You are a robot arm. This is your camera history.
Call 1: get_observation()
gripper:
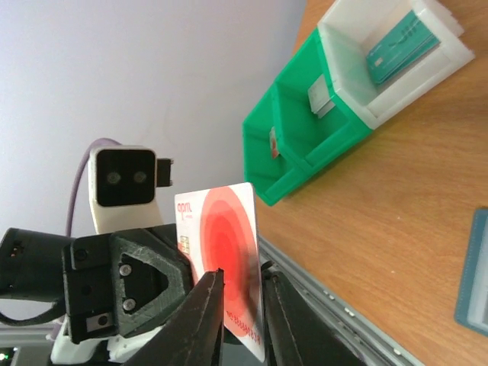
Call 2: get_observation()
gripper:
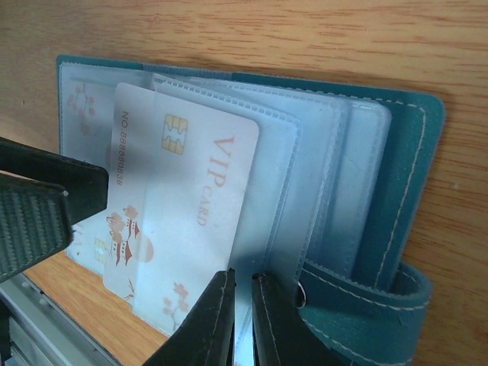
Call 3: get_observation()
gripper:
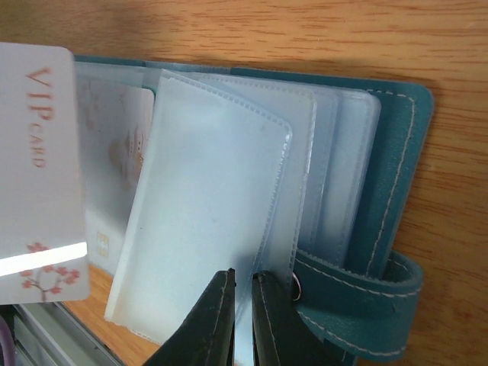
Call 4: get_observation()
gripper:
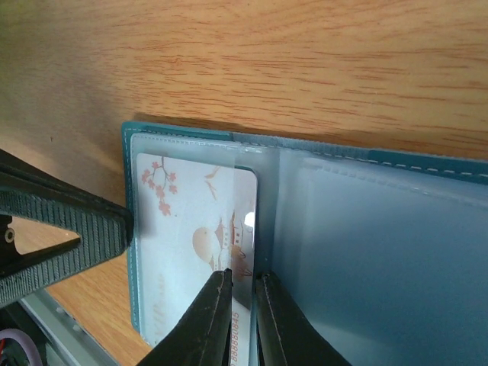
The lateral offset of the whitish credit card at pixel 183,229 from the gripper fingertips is 0.8 inches to the left.
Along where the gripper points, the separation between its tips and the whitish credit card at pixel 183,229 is 0.7 inches.
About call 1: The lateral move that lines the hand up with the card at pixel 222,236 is 0.3 inches to the left.
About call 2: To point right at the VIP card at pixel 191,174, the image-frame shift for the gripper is up.
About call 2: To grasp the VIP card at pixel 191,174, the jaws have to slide left.
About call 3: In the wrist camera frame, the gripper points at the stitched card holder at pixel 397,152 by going up.
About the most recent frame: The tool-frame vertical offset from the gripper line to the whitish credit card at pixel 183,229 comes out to 0.4 inches up.
